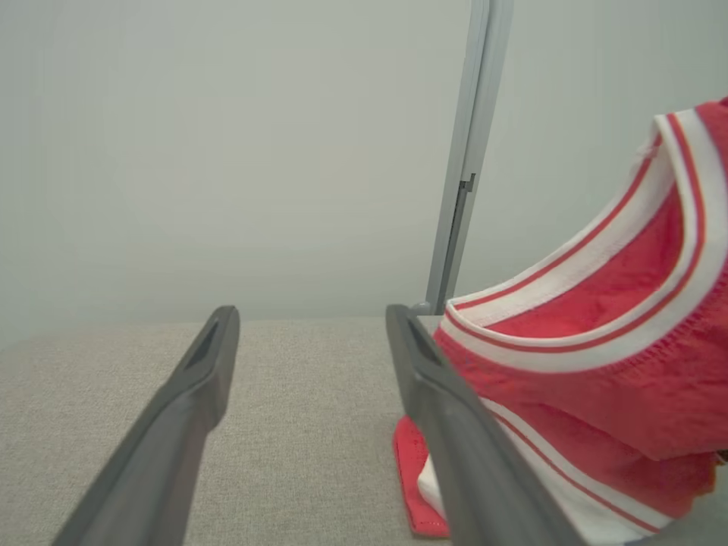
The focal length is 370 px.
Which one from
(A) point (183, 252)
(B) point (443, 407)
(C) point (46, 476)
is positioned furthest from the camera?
(A) point (183, 252)

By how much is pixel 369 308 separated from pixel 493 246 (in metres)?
0.284

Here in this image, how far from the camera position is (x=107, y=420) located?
27.2 centimetres

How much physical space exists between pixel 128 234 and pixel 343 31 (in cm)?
49.8

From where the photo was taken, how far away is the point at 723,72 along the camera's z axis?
0.742 meters

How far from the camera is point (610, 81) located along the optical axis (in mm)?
710

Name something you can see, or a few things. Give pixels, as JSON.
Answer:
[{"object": "garment", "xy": [668, 349]}]

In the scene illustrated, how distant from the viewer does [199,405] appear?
0.069m

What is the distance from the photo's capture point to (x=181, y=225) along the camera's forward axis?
25.40 inches

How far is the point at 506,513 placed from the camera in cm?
5.5

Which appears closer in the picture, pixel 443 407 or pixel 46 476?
pixel 443 407

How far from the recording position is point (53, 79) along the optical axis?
1.693 feet

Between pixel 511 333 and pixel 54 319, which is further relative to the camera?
pixel 54 319

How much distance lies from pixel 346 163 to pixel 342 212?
0.289 feet

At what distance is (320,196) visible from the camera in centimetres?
68.0

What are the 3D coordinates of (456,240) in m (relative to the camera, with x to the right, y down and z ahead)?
(0.185, -0.065, 0.783)

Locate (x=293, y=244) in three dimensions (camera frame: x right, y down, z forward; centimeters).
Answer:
(-13.5, -5.4, 70.3)

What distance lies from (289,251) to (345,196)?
0.485 feet
